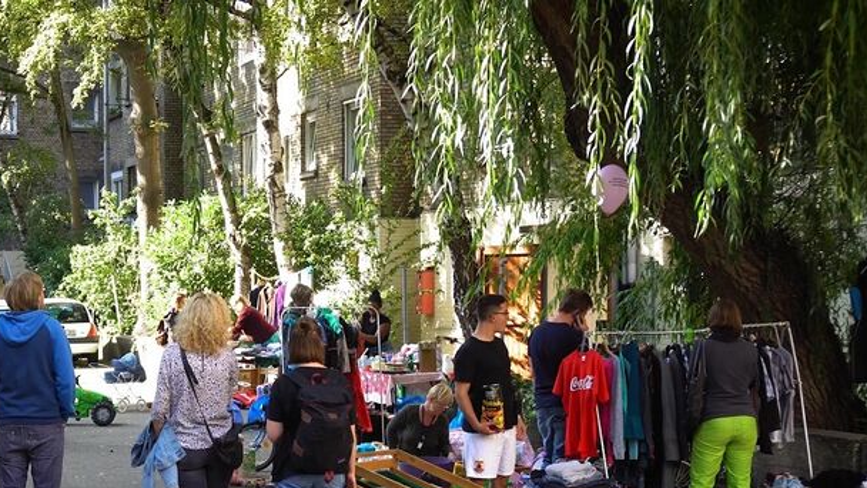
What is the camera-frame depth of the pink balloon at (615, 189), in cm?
1025.0
